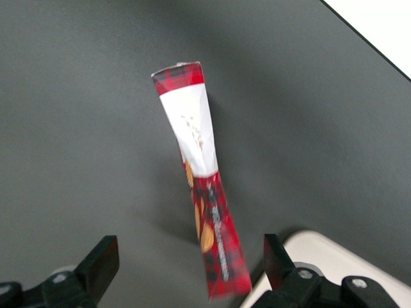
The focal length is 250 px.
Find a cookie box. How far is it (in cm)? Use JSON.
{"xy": [202, 186], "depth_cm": 21.2}
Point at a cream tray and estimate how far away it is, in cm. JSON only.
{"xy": [330, 257], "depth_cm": 33.5}
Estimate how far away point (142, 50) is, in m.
0.295
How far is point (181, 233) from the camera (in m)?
0.326
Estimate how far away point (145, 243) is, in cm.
32.6
